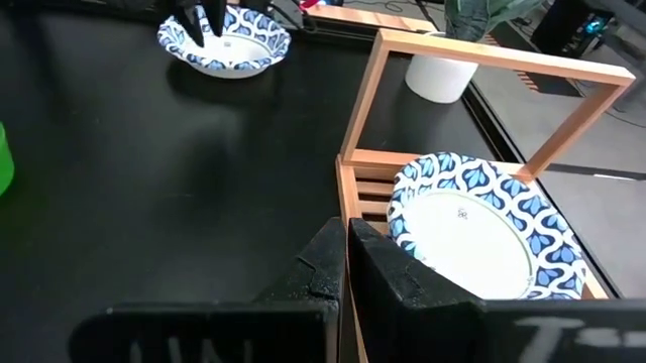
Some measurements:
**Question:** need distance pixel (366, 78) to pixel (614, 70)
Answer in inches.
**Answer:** Estimated: 9.6 in.

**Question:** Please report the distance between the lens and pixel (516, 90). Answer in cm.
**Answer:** It's roughly 279.0 cm from the lens.

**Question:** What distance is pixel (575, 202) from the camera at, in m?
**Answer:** Maybe 1.892 m.

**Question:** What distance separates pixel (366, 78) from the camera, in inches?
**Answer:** Roughly 11.9 in.

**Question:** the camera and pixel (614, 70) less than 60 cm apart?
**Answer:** Yes.

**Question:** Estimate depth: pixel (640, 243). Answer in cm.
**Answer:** The camera is 173.6 cm from pixel (640, 243).

